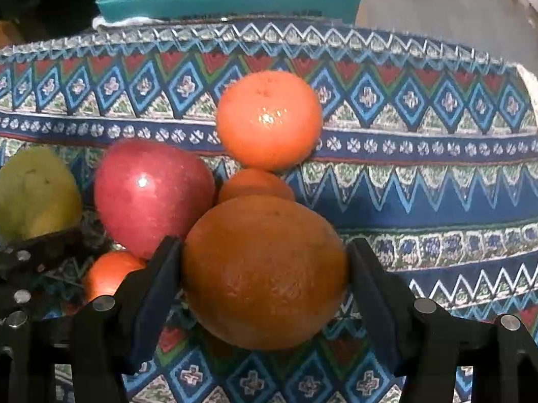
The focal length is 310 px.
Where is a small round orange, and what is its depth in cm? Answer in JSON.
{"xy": [250, 180], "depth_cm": 17.3}
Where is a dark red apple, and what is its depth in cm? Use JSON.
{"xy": [154, 190], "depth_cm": 14.7}
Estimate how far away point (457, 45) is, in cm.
24.3
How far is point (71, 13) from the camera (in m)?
0.61
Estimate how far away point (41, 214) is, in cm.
14.6
